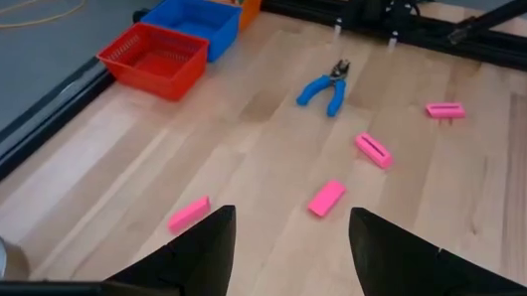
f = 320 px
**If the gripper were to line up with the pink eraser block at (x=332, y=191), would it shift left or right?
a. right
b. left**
a

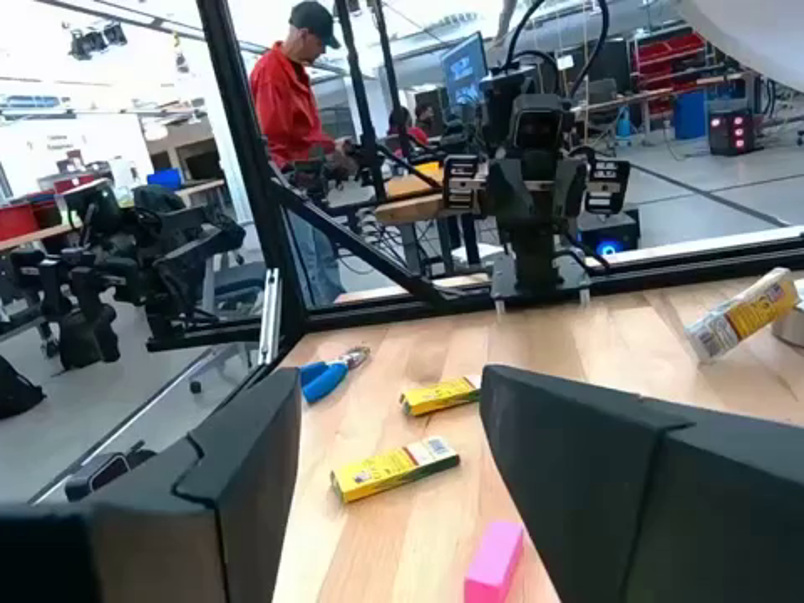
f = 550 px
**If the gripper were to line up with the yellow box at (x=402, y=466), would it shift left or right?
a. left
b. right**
b

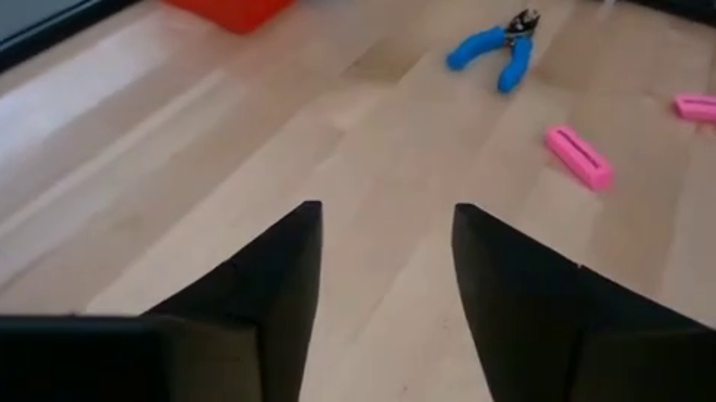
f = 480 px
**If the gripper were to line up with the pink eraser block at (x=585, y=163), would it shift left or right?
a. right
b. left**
a

